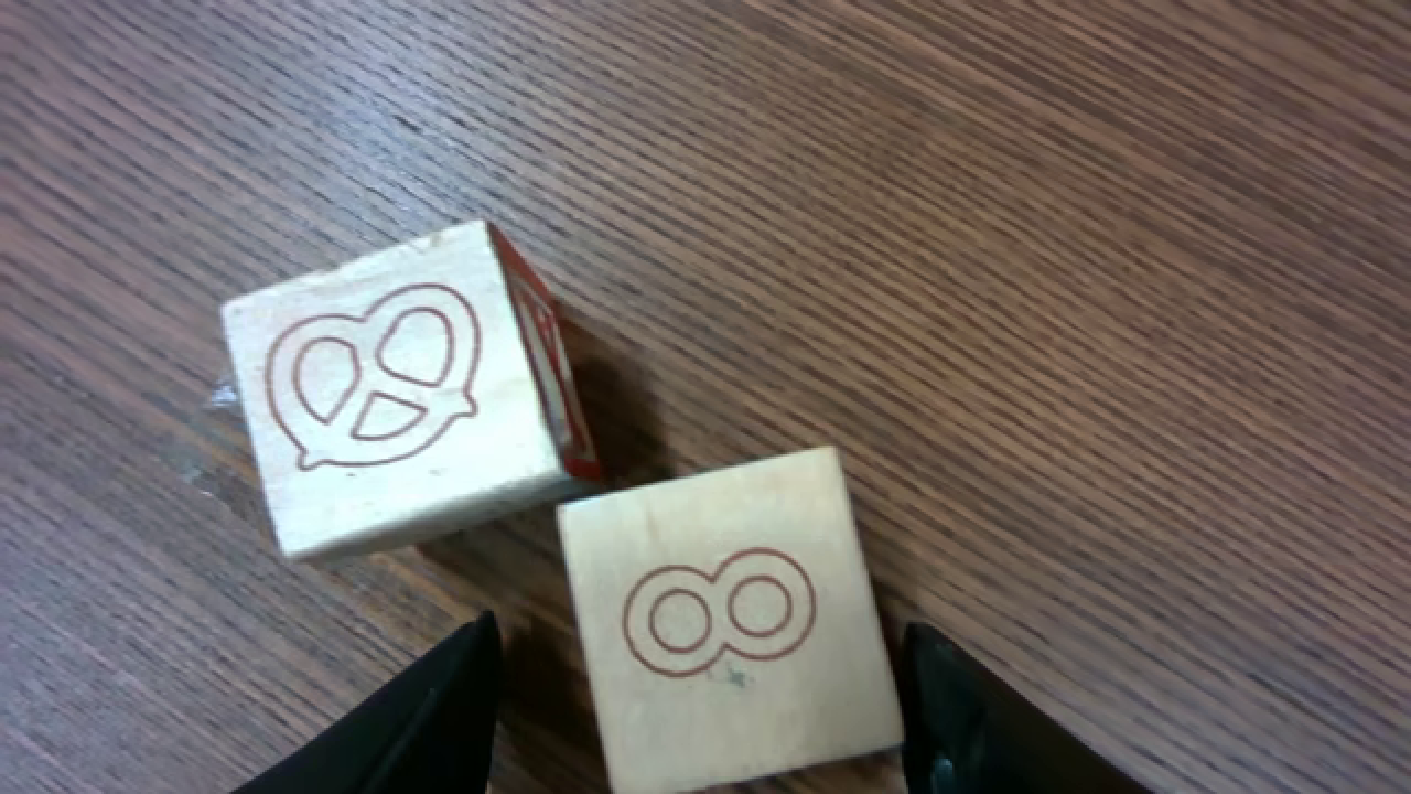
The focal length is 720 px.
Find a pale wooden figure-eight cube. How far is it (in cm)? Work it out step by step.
Pixel: (726, 629)
Opposite edges: (587, 656), (872, 594)
Size in the image = sqrt((872 - 587)**2 + (656 - 594)**2) = 292 px
True size ~ 2.9 cm
Depth = focal length * true size / size in the image = 720 * 2.9 / 292 = 7.2 cm
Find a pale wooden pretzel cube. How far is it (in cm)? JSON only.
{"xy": [400, 420], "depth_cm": 7.4}
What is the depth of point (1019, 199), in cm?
10.7
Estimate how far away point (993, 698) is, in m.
0.07
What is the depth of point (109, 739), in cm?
10.0
